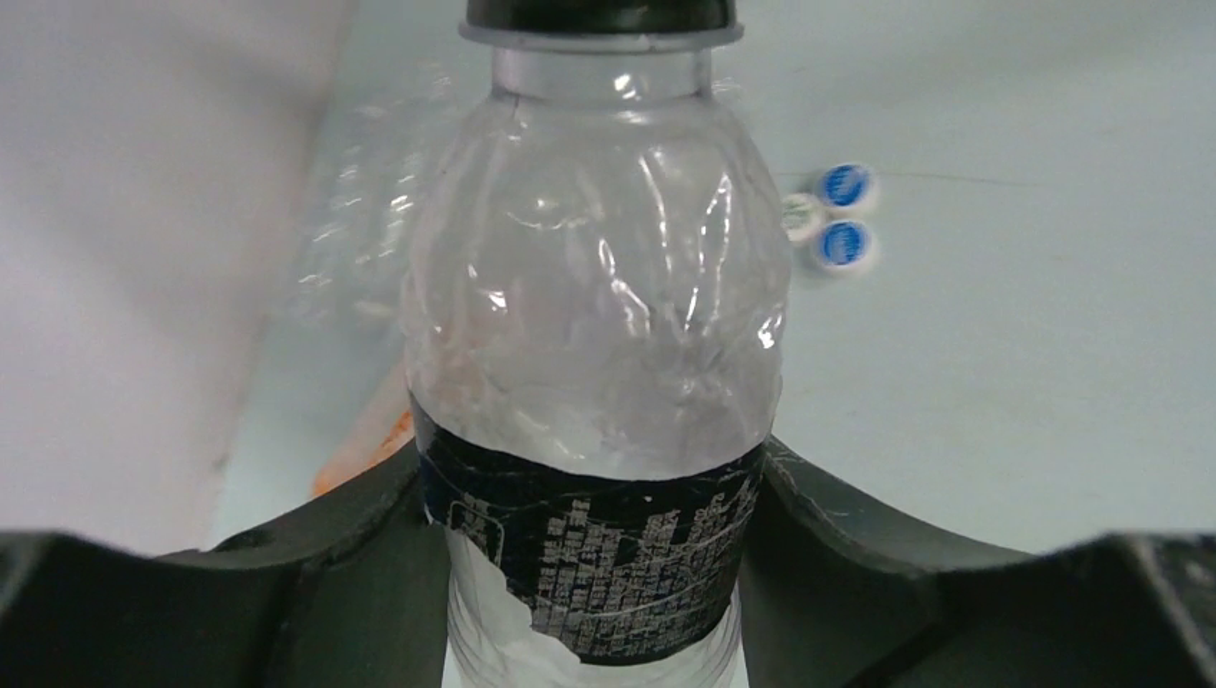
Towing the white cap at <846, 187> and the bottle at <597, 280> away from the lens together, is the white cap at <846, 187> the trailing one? No.
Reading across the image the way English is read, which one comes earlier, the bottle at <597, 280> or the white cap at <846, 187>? The bottle.
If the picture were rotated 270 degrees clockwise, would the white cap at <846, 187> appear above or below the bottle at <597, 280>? Above.
